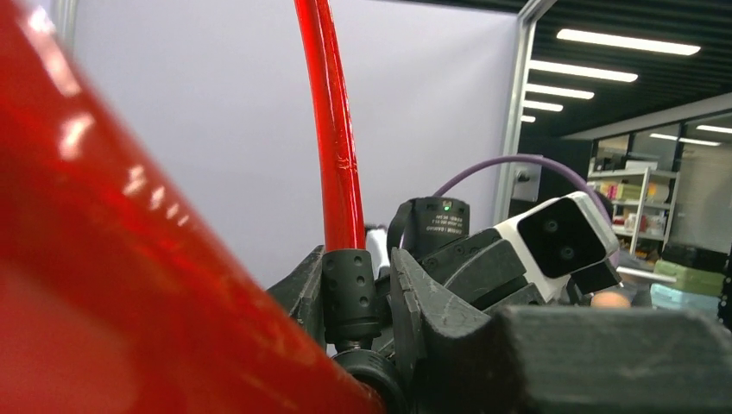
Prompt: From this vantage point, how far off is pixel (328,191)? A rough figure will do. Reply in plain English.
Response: 12 centimetres or so.

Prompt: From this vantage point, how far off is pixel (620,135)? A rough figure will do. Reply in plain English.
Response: 455 centimetres or so.

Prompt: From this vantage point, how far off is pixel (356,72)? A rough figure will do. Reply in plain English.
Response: 82 centimetres or so.

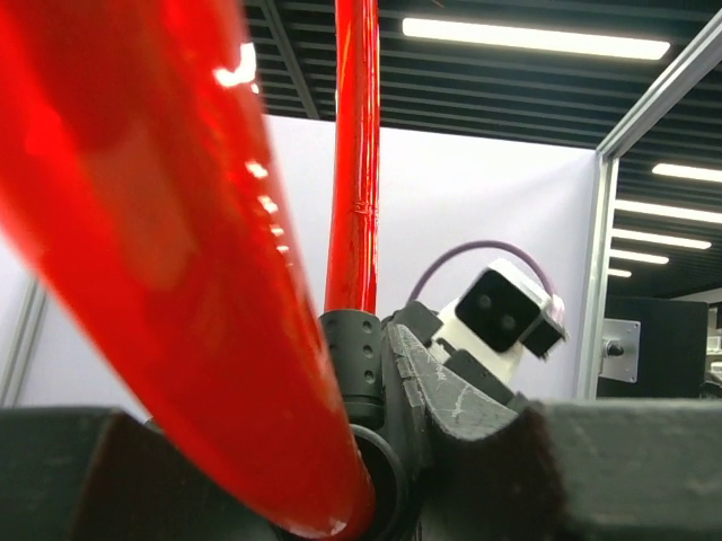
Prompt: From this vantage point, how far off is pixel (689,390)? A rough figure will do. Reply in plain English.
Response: 84 centimetres or so.

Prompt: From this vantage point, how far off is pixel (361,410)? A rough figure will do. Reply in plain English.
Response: 9 centimetres or so.

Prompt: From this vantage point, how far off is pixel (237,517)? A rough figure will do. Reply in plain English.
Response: 6 centimetres or so.

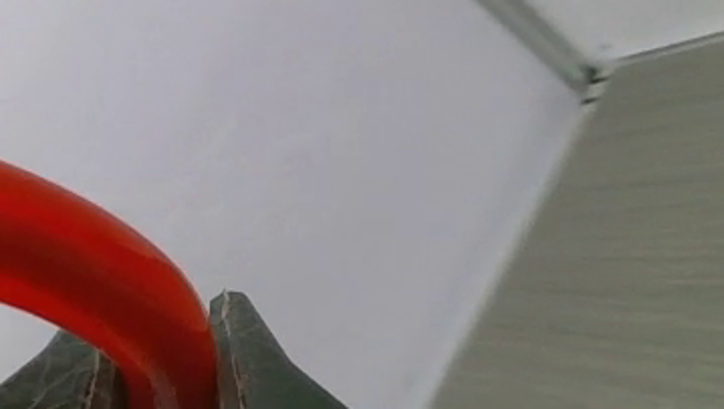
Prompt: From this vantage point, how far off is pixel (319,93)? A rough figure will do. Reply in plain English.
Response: 90 centimetres or so.

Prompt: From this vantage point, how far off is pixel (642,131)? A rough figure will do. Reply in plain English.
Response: 89 centimetres or so.

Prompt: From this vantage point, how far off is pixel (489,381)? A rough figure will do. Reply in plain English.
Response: 82 centimetres or so.

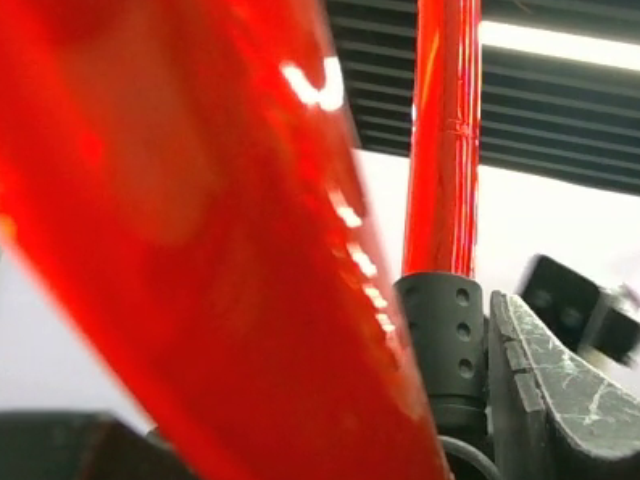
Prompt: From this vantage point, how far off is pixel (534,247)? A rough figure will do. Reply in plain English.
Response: 91 centimetres or so.

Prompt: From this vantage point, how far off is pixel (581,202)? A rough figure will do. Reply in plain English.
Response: 92 centimetres or so.

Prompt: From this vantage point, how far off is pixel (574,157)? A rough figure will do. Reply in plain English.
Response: 302 centimetres or so.

